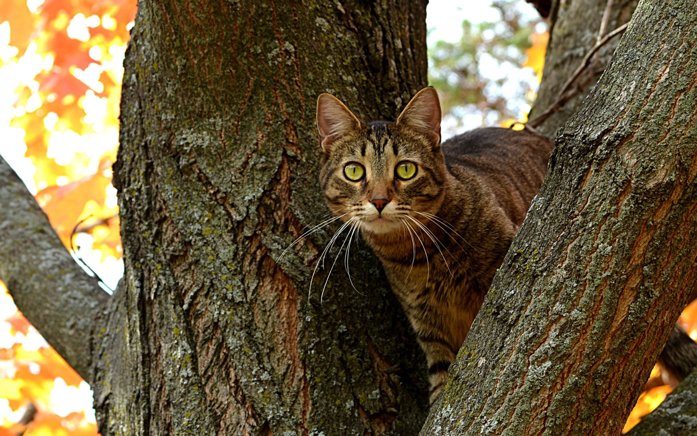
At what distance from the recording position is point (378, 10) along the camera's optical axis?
2414 mm

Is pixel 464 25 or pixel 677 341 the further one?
pixel 464 25

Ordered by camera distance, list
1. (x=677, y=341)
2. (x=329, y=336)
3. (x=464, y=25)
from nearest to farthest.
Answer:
(x=329, y=336)
(x=677, y=341)
(x=464, y=25)

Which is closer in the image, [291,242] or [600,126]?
[600,126]

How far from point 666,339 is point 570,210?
403 millimetres

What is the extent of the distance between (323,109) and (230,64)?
1.21ft

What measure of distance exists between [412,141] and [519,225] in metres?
0.67

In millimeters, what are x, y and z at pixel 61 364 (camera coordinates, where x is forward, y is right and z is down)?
(4168, -2038, 1039)

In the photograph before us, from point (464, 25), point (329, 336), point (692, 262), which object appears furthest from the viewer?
point (464, 25)

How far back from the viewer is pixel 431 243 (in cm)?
240

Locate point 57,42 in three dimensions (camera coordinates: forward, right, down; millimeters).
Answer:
(4250, -2113, -1273)

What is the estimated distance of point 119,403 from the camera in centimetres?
215

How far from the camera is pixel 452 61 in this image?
33.1ft

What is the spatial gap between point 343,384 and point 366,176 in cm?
84

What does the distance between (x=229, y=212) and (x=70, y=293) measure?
3.32ft

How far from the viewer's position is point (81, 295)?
2.57m

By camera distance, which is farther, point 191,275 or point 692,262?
point 191,275

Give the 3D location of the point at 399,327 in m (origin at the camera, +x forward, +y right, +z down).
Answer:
(2.22, 0.19, 0.41)

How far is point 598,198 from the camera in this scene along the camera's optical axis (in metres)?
1.37

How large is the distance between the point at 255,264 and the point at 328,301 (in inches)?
11.3

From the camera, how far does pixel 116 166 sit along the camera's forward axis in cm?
228

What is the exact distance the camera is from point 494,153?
306cm

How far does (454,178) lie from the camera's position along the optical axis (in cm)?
252
